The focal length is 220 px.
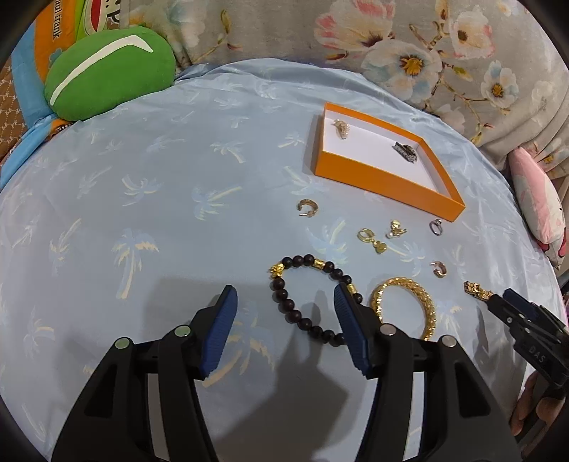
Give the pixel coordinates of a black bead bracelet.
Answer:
(301, 260)

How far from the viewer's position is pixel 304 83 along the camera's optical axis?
0.41 metres

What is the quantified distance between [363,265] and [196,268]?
125mm

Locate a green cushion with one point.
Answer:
[107,71]

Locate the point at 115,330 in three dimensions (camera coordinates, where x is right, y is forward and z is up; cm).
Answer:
(-10.6, 9.6, -6.3)

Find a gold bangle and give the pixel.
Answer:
(423, 295)

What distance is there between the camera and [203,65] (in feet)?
1.42

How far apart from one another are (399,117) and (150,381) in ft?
1.88

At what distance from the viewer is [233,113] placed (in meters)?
0.32

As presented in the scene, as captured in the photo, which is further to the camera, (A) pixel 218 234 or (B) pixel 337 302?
(A) pixel 218 234

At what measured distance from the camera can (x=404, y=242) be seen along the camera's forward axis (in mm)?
191

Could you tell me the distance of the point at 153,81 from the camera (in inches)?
13.64

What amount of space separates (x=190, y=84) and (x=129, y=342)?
472 mm

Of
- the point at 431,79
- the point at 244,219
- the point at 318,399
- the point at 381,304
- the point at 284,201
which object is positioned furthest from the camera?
the point at 431,79

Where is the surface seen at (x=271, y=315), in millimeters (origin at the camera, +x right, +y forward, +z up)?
(-8, 127, -52)

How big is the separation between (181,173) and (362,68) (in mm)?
525

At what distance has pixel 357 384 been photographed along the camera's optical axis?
0.10m

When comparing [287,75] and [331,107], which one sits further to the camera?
[287,75]

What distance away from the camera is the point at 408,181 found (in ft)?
0.69

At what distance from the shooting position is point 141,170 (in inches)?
7.58
